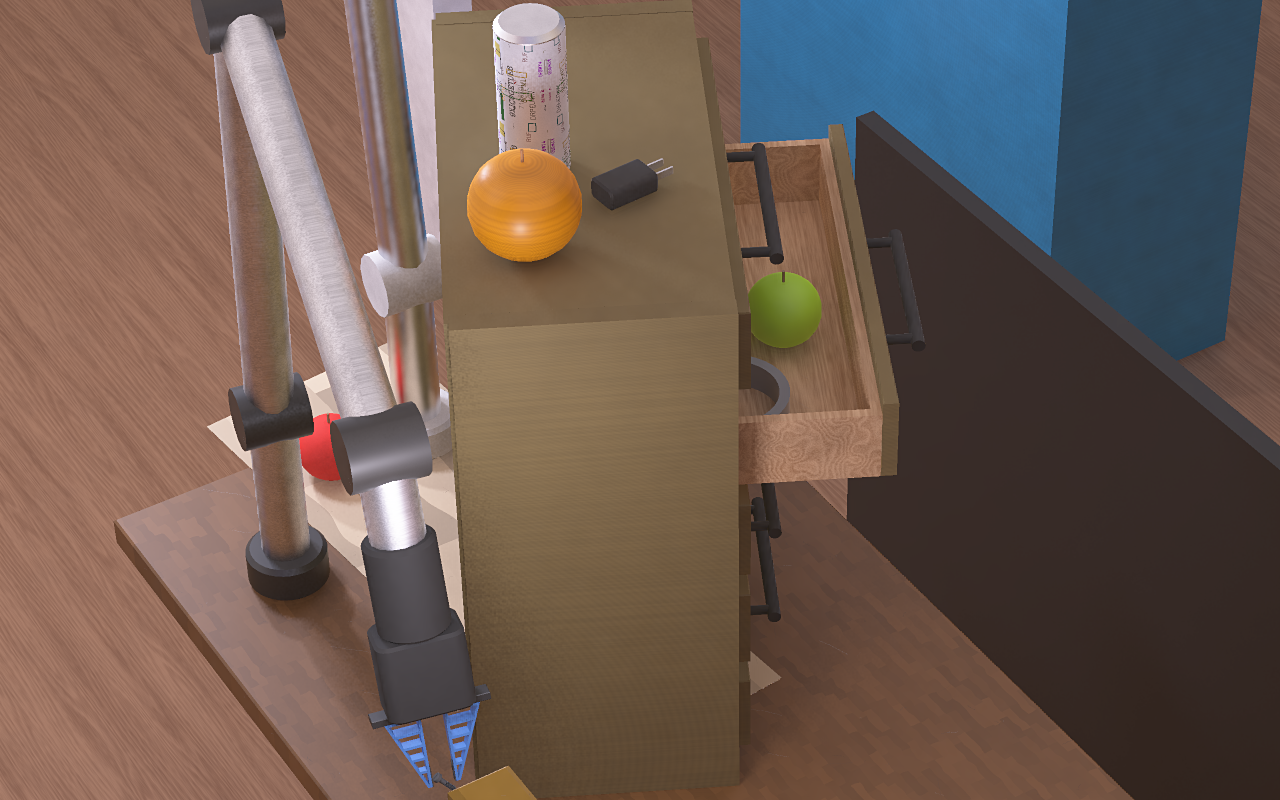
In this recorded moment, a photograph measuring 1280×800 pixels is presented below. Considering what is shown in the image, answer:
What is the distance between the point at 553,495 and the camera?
255.6 centimetres

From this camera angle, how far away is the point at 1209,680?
3.079 metres

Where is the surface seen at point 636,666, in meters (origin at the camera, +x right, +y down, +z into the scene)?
(-0.003, 0.206, 2.671)

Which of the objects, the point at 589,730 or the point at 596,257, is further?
the point at 589,730

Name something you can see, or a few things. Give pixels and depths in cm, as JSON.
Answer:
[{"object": "plug", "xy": [628, 183], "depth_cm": 255.8}]

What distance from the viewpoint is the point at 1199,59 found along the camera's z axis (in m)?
3.953

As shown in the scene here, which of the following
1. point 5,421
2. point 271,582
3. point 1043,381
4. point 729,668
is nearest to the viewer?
point 729,668

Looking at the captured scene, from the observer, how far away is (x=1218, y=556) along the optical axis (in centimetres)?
299.3

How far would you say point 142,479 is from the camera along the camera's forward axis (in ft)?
13.477

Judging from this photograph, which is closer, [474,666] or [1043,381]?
[474,666]

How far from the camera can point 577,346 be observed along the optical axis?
8.101ft

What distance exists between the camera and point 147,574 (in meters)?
2.995

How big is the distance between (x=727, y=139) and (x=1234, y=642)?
175.6 centimetres

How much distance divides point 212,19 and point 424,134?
5.944 feet

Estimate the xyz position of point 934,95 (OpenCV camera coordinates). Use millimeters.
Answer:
(350, -362, 4100)

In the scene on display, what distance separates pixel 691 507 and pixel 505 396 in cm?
17.7

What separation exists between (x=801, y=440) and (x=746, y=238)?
0.309 meters

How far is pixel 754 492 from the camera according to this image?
3.041 metres
